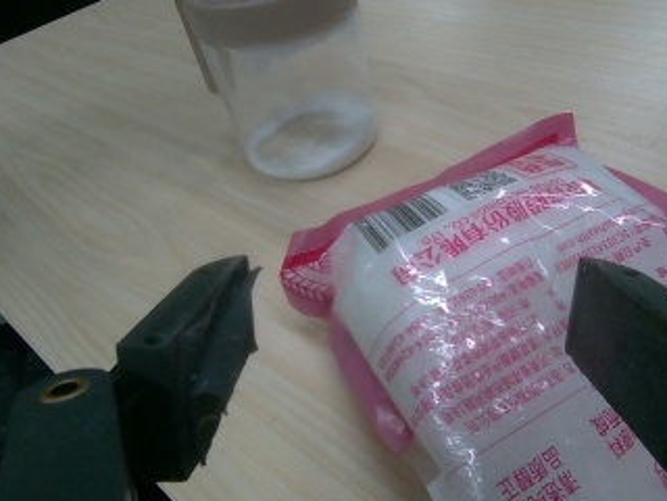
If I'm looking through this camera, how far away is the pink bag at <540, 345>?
The pink bag at <540, 345> appears at a camera distance of 0.121 m.
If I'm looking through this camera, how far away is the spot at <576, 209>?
The spot at <576, 209> appears at a camera distance of 0.145 m.
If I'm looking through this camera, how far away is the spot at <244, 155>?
The spot at <244, 155> appears at a camera distance of 0.267 m.
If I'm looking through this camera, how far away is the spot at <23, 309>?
The spot at <23, 309> appears at a camera distance of 0.221 m.
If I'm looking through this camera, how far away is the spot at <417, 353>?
The spot at <417, 353> appears at a camera distance of 0.123 m.
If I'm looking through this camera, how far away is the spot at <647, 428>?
The spot at <647, 428> appears at a camera distance of 0.069 m.
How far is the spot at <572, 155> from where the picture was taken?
In camera coordinates, the spot at <572, 155> has a depth of 0.168 m.
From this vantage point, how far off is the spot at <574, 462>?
Seen from the camera, the spot at <574, 462> lies at a depth of 0.105 m.
